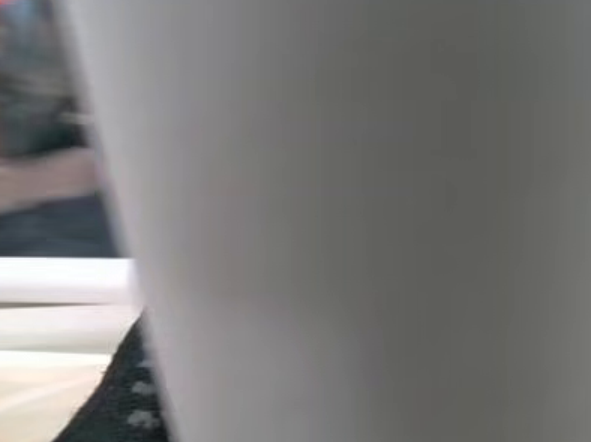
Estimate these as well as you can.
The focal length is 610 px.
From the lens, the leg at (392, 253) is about 49 mm away.
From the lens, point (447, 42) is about 43 mm away.
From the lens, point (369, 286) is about 50 mm away.
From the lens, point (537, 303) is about 50 mm away.
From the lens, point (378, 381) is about 52 mm away.
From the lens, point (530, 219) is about 47 mm away.
